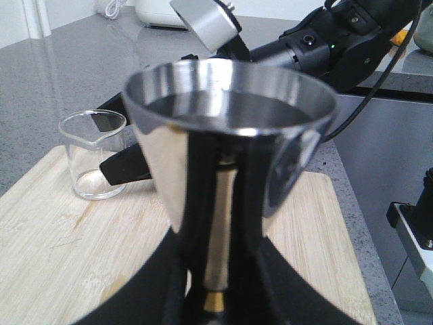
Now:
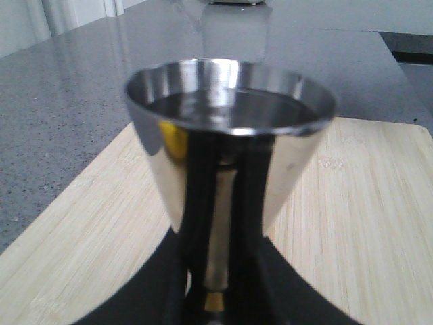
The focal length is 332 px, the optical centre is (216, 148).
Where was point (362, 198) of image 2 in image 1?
hidden
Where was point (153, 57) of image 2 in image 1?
[75, 87]
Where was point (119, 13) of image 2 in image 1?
[45, 35]
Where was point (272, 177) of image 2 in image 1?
moved
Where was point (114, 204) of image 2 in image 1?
out of view
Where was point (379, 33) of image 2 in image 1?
hidden
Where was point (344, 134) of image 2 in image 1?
hidden
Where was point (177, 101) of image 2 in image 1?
moved
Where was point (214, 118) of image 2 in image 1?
moved
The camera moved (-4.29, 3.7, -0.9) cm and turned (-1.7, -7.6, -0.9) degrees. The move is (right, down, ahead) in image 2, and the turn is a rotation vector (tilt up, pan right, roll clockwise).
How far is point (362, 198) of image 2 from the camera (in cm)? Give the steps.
Match in image 1: hidden, so can't triangulate
Depth ~ 23.6 cm
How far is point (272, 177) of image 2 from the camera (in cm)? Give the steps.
Match in image 1: it moved, so can't triangulate
Depth ~ 6.6 cm
